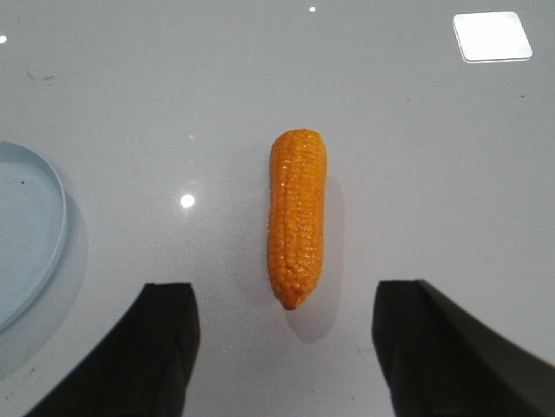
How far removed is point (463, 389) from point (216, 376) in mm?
233

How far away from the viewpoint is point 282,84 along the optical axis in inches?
15.97

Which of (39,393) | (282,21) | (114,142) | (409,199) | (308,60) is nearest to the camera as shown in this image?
(39,393)

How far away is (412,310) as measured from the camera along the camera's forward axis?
0.096 meters

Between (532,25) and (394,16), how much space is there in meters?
0.132

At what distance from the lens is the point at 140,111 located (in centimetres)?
40.0

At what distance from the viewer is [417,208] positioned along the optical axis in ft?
1.091

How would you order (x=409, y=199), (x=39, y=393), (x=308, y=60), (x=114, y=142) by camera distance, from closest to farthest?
1. (x=39, y=393)
2. (x=409, y=199)
3. (x=114, y=142)
4. (x=308, y=60)

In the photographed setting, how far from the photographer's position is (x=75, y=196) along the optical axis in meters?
0.358

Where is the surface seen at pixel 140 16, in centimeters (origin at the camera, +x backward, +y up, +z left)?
(-46.7, 19.7, 14.5)

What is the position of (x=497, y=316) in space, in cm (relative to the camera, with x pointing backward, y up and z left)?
(-29.0, -7.9, -15.0)

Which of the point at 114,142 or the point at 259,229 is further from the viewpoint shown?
the point at 114,142

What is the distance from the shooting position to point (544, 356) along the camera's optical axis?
0.903 feet

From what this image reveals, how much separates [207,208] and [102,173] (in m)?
0.101

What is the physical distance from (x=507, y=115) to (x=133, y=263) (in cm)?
33.3

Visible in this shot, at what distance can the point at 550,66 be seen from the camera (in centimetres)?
39.5

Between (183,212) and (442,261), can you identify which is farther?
(183,212)

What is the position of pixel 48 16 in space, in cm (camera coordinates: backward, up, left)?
(-47.8, 20.2, 25.1)

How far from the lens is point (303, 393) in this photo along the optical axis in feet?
0.899

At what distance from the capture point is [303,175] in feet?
0.996

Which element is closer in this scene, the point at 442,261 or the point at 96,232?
the point at 442,261

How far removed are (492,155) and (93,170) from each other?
0.335 meters

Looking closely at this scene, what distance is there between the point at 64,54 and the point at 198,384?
35.7cm
